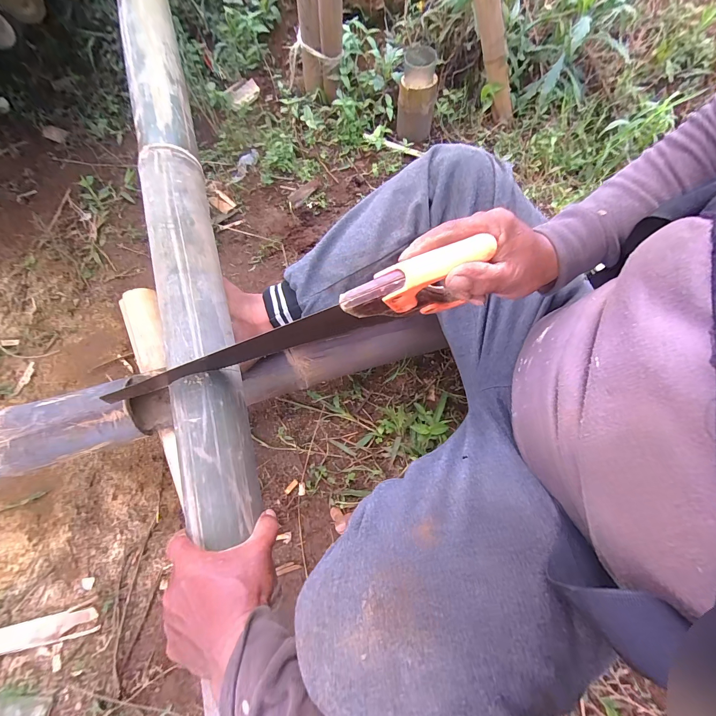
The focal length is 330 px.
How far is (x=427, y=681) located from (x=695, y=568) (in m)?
0.129

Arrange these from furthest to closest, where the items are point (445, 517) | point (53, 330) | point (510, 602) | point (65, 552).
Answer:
1. point (53, 330)
2. point (65, 552)
3. point (445, 517)
4. point (510, 602)

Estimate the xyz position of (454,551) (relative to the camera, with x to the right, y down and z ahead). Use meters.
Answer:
(0.058, 0.116, 0.199)

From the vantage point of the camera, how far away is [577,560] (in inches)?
9.09

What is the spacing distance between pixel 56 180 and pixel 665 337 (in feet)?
4.091

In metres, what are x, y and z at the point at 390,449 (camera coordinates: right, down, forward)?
(0.059, 0.166, 0.602)

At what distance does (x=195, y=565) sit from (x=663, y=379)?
0.382 meters

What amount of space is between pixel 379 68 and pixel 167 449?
100.9 centimetres

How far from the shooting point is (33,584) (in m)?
0.544

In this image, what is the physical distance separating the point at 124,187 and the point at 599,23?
3.893 ft

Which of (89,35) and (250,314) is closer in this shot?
(250,314)

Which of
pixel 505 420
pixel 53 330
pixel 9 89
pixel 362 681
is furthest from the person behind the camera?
pixel 9 89

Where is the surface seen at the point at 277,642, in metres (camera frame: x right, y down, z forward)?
(-0.061, 0.217, 0.252)

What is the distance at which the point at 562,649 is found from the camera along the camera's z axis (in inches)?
7.84

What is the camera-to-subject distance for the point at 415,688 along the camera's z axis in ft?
0.512

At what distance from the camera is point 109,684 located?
0.487 m

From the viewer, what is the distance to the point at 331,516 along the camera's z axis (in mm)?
579

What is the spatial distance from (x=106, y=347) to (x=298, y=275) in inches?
20.13

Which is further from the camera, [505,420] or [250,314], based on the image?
[250,314]

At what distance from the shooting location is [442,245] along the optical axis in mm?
287

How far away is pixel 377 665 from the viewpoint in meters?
0.161

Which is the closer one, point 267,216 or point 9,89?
point 267,216

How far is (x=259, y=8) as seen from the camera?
0.888m
